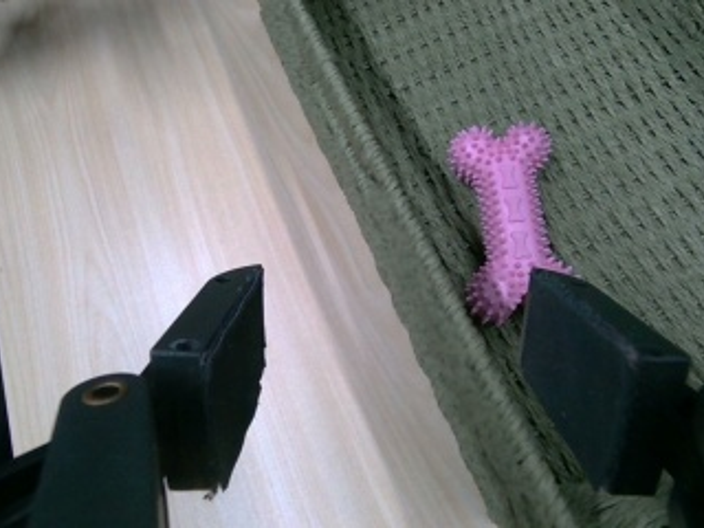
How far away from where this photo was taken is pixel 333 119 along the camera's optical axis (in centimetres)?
25.2

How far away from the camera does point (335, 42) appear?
34.9 centimetres

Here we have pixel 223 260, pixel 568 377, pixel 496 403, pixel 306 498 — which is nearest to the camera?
pixel 568 377

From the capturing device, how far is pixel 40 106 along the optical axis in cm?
36.8

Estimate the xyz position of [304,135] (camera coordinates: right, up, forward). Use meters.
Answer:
(-0.033, 0.089, 0.331)

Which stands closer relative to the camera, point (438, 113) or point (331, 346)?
point (331, 346)

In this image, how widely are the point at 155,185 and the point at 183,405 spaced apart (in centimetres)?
29.2

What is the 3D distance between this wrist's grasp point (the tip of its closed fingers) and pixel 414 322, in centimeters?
12.9

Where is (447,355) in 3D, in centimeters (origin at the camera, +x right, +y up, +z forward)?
(3.8, -3.7, 19.2)

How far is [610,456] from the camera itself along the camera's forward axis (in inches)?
2.89

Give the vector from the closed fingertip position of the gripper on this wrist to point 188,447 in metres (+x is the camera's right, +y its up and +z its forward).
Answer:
(-0.032, -0.021, -0.040)

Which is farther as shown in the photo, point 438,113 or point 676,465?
point 438,113

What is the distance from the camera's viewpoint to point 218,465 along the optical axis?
0.243ft

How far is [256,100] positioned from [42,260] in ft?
0.602

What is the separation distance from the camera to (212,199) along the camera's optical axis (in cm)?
32.1

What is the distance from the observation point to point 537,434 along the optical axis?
0.790ft

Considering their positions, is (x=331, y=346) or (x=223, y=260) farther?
(x=223, y=260)

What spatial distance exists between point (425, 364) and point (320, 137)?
0.156 metres

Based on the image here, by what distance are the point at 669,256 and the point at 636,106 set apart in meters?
0.102

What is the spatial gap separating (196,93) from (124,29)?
0.101 m

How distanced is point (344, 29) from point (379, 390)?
260 millimetres

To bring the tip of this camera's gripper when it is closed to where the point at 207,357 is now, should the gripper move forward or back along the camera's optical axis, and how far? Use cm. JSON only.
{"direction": "back", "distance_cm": 4.3}

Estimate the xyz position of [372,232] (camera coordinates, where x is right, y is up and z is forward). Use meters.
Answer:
(0.011, 0.017, 0.260)

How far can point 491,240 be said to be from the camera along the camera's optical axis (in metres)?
0.259

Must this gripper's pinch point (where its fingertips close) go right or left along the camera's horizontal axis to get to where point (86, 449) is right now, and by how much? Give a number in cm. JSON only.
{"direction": "left", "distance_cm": 3.9}

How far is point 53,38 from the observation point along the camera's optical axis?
0.393 m

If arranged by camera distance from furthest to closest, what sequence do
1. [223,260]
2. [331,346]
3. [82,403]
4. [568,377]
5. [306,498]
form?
1. [223,260]
2. [331,346]
3. [306,498]
4. [568,377]
5. [82,403]
